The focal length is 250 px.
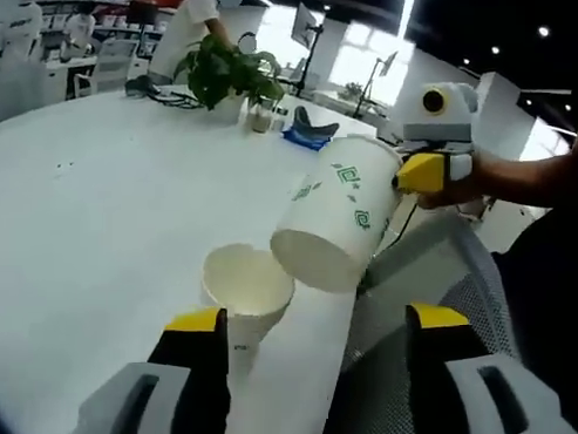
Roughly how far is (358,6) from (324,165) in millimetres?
5390

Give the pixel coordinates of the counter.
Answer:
(75,229)

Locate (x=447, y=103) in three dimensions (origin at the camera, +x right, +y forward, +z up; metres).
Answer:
(0.157, 0.191, 0.111)

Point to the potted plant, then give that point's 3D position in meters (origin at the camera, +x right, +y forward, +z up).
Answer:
(228, 74), at (-0.201, 0.663, 0.433)

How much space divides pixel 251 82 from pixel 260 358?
0.781m

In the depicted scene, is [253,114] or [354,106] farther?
[354,106]

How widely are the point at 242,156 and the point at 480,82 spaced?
567.8cm

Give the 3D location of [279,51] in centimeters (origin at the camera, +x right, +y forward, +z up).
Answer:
(-31.1, 483.2, 381.3)

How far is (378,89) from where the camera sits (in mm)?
4774

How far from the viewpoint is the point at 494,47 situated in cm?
241.4

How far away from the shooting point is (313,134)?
0.814 metres

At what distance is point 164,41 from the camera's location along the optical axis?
1.071 metres

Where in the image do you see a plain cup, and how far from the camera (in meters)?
[245, 291], 0.202 meters

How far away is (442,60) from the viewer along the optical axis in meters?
4.002

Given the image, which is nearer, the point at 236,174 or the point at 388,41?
the point at 236,174

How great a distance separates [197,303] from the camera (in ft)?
0.877

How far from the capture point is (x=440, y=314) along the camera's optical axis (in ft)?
0.266

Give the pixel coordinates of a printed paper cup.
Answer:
[339,226]

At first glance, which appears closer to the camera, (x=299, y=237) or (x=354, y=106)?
(x=299, y=237)

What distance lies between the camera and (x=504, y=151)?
3479 millimetres

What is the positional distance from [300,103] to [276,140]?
108.1 centimetres
